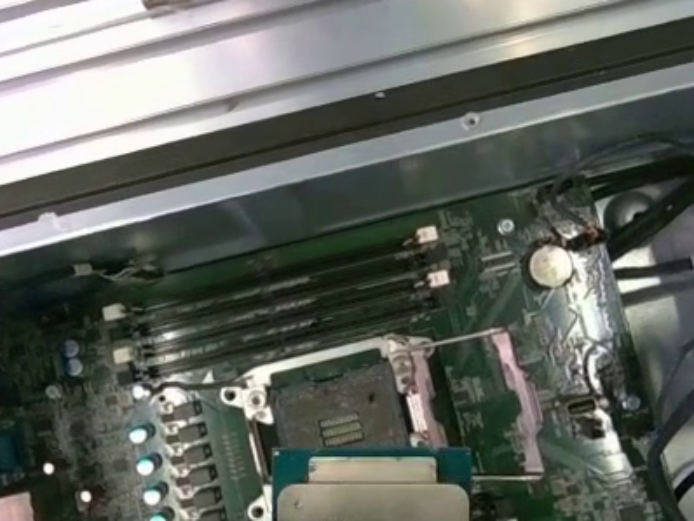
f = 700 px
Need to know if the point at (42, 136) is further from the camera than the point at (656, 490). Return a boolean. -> True
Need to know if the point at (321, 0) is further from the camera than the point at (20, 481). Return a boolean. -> True
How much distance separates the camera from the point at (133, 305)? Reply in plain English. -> 32.0cm, roughly.
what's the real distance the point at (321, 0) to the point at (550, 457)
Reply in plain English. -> Approximately 25.8cm.
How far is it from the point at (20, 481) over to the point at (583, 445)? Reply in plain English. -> Approximately 25.9cm.
